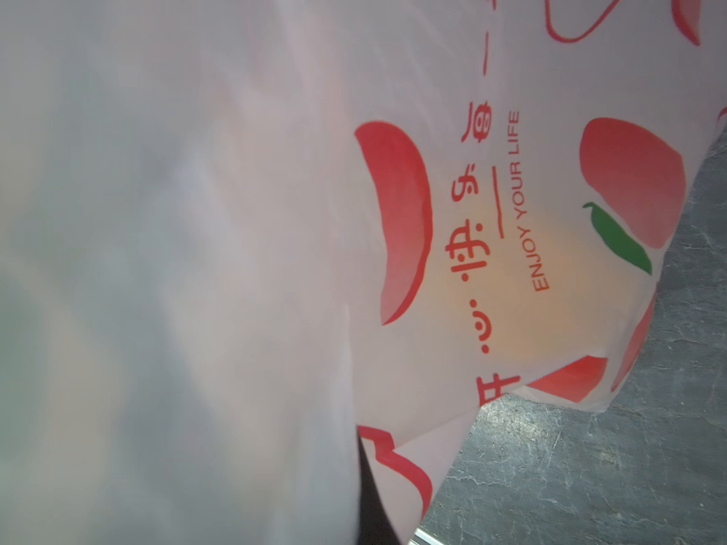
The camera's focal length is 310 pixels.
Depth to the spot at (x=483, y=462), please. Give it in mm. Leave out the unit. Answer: 318
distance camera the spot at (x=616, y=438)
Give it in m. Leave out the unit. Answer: 0.270
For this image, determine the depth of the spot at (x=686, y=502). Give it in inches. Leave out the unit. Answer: 10.0
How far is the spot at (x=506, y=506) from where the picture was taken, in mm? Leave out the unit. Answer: 312
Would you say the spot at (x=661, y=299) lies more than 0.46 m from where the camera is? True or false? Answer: False
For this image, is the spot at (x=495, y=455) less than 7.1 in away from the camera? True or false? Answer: False
